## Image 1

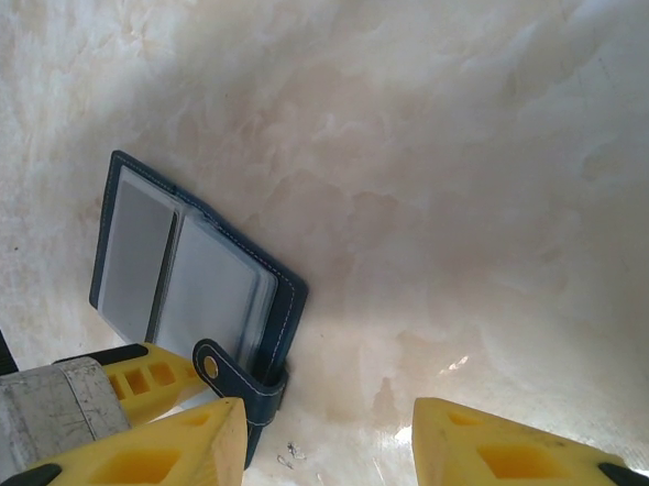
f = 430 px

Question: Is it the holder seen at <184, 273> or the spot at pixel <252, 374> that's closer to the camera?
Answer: The spot at pixel <252, 374>.

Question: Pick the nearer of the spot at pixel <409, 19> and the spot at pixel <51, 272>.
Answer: The spot at pixel <409, 19>.

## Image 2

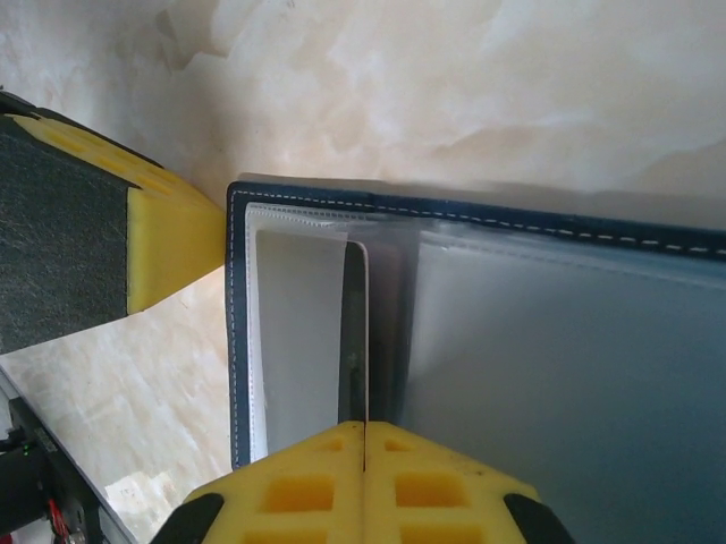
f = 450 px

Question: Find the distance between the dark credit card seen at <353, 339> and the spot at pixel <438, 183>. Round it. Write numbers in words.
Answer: Four centimetres.

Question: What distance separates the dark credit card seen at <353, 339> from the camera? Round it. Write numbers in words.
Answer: Eleven centimetres.

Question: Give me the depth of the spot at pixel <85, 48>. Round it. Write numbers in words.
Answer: Twenty centimetres.

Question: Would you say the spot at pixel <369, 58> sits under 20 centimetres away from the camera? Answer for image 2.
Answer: Yes.

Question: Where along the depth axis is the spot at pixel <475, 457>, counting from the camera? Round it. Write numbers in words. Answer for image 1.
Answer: Six centimetres.

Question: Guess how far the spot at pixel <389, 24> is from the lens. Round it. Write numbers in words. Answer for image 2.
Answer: Ten centimetres.

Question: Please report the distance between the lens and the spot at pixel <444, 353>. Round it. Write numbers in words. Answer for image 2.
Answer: Ten centimetres.

